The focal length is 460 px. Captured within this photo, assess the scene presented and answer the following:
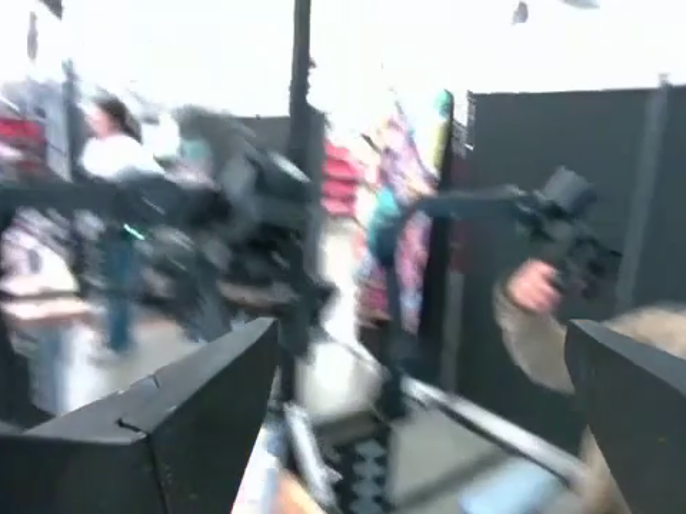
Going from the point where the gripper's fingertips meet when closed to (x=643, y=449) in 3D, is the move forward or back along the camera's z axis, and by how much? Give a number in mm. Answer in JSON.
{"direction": "back", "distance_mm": 33}

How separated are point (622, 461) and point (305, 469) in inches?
29.06

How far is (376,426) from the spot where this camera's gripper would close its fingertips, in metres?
0.837

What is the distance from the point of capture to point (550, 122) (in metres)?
2.035

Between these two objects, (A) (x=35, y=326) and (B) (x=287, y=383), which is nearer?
(B) (x=287, y=383)

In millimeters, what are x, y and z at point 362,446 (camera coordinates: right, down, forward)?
(38, 358, 870)

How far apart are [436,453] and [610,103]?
174.6cm

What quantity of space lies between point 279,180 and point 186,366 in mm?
393

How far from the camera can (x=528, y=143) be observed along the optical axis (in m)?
2.129

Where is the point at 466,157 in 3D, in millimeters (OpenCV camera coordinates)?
(656, -525, 2405)

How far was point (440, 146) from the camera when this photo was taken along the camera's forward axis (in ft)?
7.879

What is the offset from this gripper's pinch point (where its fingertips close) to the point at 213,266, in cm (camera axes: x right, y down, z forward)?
(-12.3, -1.3, 27.4)

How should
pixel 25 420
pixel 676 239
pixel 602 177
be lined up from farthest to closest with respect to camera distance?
pixel 602 177, pixel 676 239, pixel 25 420

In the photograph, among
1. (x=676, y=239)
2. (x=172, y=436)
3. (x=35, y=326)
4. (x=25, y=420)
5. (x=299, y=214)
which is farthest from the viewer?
(x=676, y=239)

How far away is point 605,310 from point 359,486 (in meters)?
1.483

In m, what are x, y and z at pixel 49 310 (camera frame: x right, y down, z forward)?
(-0.852, 0.157, 1.420)

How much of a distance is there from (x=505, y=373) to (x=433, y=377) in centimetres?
49.6

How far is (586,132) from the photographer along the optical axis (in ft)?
6.255

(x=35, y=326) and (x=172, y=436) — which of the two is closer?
(x=172, y=436)

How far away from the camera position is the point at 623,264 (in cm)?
181.3

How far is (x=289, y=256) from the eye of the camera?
0.437 meters

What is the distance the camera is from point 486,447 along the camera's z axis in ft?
7.306

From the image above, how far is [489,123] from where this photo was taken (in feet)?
7.475

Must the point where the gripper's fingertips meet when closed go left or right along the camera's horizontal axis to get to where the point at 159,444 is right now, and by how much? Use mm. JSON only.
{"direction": "left", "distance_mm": 44}

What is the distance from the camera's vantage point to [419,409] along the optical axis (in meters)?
2.555

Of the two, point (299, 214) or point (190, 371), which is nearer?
point (190, 371)
